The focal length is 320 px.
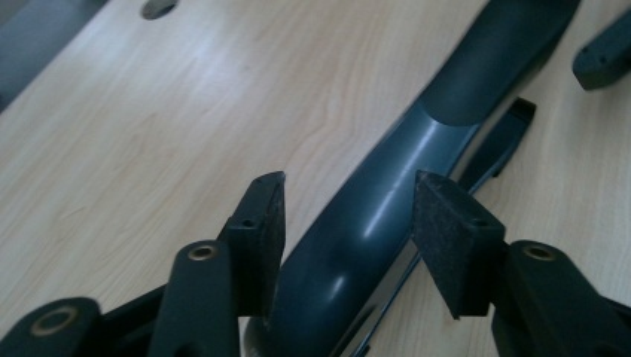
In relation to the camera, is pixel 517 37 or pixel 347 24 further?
pixel 347 24

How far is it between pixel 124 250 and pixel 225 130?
0.120 meters

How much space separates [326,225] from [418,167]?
0.146 ft

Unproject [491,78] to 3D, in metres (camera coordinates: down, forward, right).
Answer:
(-0.042, 0.135, 0.074)

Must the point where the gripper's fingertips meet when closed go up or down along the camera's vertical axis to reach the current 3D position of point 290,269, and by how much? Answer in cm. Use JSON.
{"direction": "down", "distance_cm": 2.7}

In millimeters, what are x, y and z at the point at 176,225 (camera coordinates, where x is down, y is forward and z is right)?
(35, 241, -105)

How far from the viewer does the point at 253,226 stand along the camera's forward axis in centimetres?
7.4

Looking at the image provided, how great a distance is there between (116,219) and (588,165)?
0.333 meters

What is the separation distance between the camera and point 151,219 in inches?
9.75

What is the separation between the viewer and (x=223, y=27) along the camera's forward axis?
333mm

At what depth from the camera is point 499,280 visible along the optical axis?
0.069 m

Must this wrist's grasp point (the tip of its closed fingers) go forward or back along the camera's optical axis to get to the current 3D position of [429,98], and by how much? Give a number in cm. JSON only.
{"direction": "forward", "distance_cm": 2.8}

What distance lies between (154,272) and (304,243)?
0.154 metres

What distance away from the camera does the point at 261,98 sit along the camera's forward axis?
0.278 m

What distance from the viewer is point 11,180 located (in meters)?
0.301

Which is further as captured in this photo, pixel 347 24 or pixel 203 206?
pixel 347 24

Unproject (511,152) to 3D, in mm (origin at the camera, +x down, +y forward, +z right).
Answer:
(-17, 205, 125)

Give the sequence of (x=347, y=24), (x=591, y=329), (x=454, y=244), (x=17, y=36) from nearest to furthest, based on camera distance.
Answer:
1. (x=591, y=329)
2. (x=454, y=244)
3. (x=347, y=24)
4. (x=17, y=36)

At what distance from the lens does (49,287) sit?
240 millimetres

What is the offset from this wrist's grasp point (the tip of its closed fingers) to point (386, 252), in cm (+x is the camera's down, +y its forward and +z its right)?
(2.2, 1.6, 1.9)

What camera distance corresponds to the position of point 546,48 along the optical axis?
13.8 cm

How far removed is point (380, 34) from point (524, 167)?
0.527 feet

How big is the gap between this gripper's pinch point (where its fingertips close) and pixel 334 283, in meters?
0.038

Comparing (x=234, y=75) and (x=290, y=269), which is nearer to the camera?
(x=290, y=269)

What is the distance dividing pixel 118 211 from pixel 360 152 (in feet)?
0.650

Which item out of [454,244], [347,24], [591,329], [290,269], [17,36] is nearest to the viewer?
[591,329]

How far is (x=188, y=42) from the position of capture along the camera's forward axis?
33.5 centimetres
